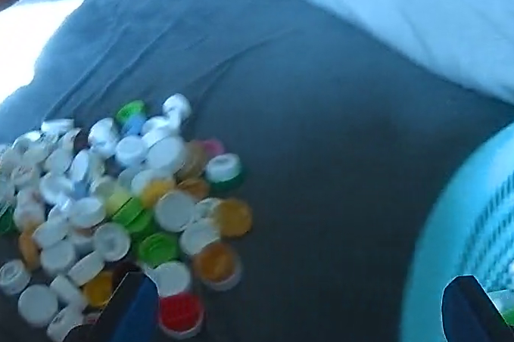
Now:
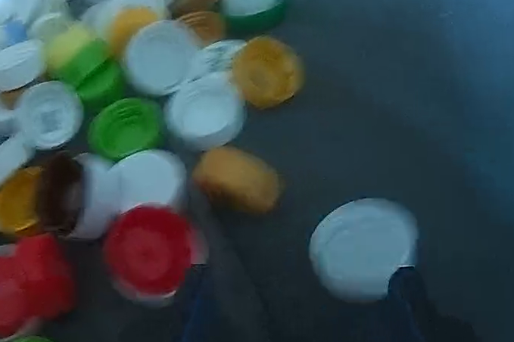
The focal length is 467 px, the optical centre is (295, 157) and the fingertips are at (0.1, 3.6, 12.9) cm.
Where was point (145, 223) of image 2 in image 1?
[175, 298]
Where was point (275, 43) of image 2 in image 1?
[238, 201]
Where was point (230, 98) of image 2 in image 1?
[215, 232]
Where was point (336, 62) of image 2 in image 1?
[272, 209]
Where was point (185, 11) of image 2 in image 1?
[184, 178]
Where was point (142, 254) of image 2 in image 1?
[174, 313]
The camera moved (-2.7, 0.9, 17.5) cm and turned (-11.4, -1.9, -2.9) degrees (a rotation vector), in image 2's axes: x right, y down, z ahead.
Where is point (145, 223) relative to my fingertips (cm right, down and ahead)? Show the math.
Match in image 1: (175, 298)
Lens distortion: too large to triangulate
Depth ≈ 15.3 cm
Right of the camera ≈ -5.1 cm
Down from the camera ≈ 2.3 cm
From the fingertips = (right, down, depth) - fingertips = (-5.1, 2.3, 15.3) - (0.1, 3.6, 12.9) = (-5.2, -1.3, 2.4) cm
Would closing now pinch that exact spot? no
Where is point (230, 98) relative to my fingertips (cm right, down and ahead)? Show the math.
Match in image 1: (215, 232)
Lens distortion: too large to triangulate
Depth ≈ 19.1 cm
Right of the camera = (x - centre x) * depth / focal length = (230 - 295) * 19.1 / 467 = -2.7 cm
Down from the camera = (y - centre y) * depth / focal length = (98 - 157) * 19.1 / 467 = -2.4 cm
From the fingertips = (right, down, depth) - fingertips = (-2.7, -2.4, 19.1) - (0.1, 3.6, 12.9) = (-2.8, -6.0, 6.2) cm
Would closing now pinch that exact spot? no
